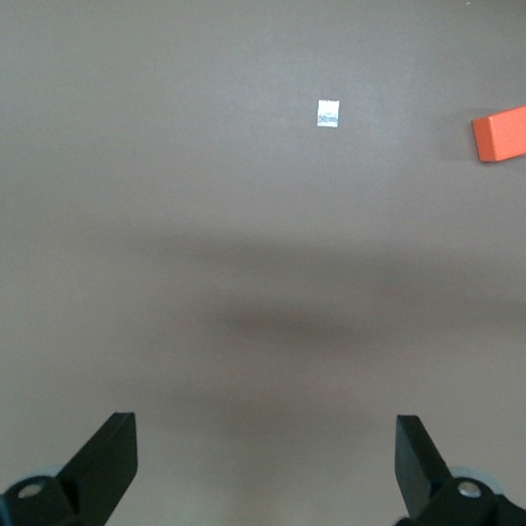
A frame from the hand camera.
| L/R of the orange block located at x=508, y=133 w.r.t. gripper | Right |
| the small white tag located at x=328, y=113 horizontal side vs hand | Right |
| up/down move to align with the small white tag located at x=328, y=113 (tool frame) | 19.8 centimeters up |
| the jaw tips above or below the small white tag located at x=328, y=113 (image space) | Below |
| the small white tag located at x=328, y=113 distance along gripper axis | 36.5 centimeters |
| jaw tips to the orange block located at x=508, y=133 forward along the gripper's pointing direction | 31.6 centimeters |
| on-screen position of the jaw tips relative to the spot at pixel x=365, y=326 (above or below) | Below |
